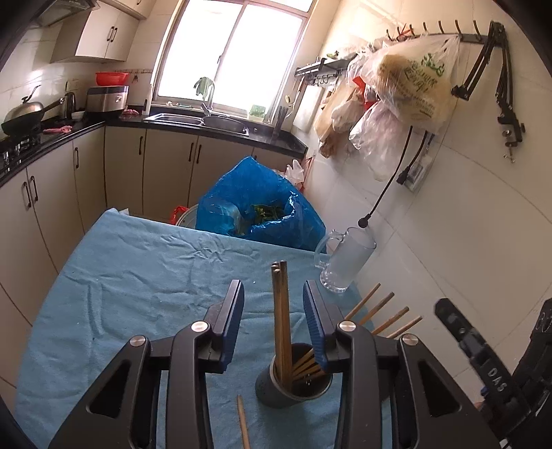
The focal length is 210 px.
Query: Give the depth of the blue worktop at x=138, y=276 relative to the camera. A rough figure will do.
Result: 34 cm
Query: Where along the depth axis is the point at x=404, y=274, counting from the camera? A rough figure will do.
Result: 50 cm
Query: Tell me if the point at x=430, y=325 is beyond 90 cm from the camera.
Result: Nope
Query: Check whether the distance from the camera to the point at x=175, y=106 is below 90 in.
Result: Yep
